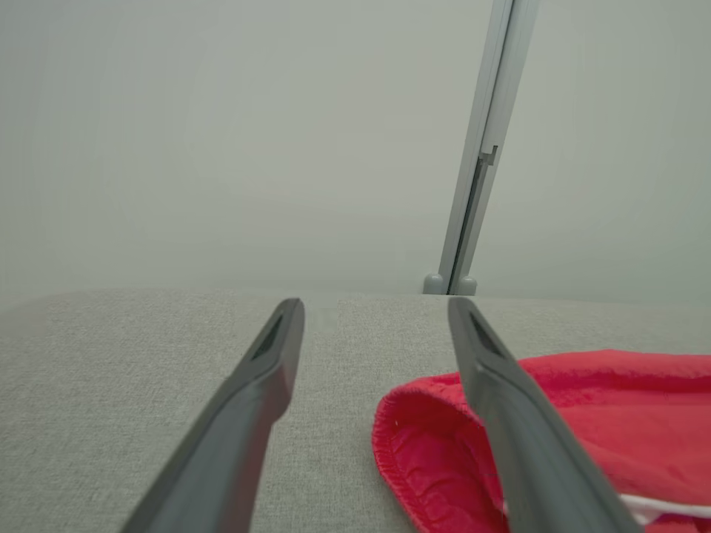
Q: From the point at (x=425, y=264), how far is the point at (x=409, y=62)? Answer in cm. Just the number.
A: 36.6
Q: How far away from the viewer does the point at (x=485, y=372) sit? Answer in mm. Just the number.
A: 76
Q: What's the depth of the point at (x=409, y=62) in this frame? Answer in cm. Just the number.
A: 58.5
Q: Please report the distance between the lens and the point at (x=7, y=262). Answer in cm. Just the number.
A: 71.2
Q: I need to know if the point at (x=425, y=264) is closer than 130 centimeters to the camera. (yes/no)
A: yes
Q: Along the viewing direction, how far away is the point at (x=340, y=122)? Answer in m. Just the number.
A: 0.624
